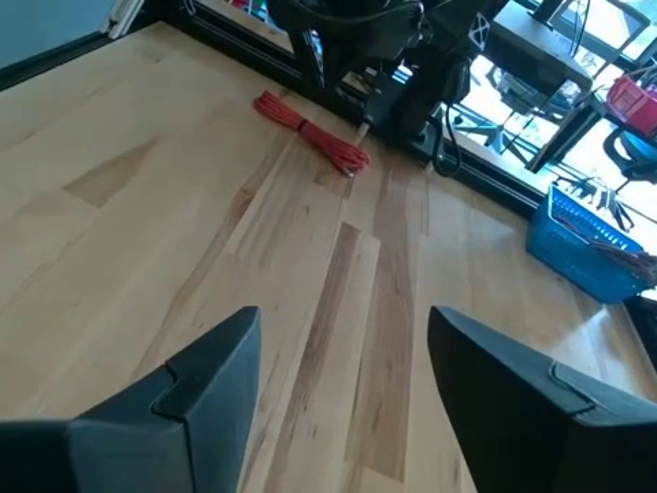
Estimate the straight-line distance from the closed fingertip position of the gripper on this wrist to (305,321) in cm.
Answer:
23.8

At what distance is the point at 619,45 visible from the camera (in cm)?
281.8

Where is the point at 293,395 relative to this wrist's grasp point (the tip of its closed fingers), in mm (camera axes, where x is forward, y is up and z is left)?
(184, -80, 30)

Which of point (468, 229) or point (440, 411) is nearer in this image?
point (440, 411)

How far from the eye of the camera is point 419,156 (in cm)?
62.2

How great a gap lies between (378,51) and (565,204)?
1.262ft

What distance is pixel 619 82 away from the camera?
2.160m

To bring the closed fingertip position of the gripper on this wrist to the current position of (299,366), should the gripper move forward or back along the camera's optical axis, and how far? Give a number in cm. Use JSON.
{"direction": "forward", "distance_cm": 20.2}

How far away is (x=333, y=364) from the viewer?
0.327m

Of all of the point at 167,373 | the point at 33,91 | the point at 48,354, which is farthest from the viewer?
the point at 33,91

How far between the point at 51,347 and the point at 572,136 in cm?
294.3

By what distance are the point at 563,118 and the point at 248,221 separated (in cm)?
285.3

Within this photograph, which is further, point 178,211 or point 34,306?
point 178,211

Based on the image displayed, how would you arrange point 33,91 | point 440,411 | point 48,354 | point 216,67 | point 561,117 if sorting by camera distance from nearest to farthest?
point 48,354, point 440,411, point 33,91, point 216,67, point 561,117

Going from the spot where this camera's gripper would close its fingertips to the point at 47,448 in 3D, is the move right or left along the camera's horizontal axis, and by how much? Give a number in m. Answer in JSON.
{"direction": "left", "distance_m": 0.028}

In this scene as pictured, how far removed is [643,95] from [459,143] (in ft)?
6.096

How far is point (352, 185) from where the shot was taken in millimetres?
510

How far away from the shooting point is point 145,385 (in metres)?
0.065

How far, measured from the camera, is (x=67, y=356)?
0.801ft

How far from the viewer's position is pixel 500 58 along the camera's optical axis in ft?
2.998

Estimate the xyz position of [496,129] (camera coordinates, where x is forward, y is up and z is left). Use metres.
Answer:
(3.270, 0.850, -1.213)

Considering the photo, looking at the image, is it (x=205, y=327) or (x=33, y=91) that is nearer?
(x=205, y=327)

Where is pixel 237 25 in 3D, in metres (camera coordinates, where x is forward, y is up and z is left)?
(0.627, 0.316, 0.131)

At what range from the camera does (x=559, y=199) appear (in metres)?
0.651

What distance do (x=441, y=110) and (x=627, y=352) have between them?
40.7cm

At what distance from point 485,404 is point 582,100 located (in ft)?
9.572

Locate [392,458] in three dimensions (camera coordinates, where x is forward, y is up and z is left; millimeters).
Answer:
(295, -141, -42)
